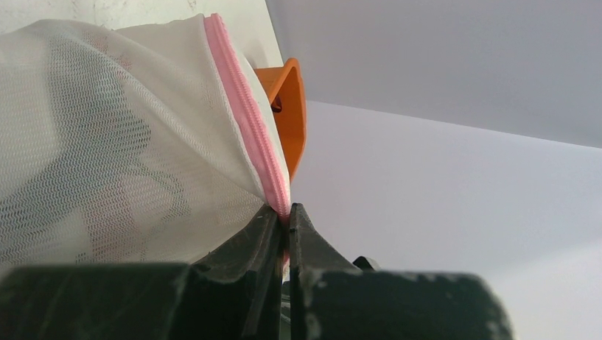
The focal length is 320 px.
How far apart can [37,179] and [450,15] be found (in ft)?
2.354

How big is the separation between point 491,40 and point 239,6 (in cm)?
51.8

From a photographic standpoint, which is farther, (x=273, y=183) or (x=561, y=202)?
(x=561, y=202)

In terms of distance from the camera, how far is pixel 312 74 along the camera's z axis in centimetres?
93.7

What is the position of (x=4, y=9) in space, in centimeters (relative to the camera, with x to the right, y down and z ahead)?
(-24.1, -13.1, 25.4)

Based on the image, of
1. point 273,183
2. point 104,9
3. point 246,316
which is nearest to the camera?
point 246,316

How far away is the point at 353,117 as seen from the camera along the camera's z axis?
1000 millimetres

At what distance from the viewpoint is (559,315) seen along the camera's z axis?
705 millimetres

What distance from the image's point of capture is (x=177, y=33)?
0.548 feet

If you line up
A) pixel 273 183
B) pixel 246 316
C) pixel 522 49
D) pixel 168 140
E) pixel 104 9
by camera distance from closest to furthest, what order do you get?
pixel 246 316 → pixel 273 183 → pixel 168 140 → pixel 104 9 → pixel 522 49

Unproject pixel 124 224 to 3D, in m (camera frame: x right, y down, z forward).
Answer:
(-0.096, 0.030, 0.171)

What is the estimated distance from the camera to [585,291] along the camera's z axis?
0.714m

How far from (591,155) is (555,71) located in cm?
30.9

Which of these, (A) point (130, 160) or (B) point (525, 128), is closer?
(A) point (130, 160)

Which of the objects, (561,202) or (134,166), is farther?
(561,202)

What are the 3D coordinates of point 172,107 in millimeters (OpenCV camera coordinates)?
(-67, -32, 164)

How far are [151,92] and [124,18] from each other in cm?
26.3

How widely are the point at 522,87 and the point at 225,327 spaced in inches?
35.31

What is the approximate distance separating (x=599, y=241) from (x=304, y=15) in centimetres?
87.2

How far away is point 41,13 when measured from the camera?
0.917 feet

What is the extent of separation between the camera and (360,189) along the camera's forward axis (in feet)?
2.953

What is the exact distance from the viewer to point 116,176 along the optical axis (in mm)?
171

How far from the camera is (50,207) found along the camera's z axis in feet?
0.520
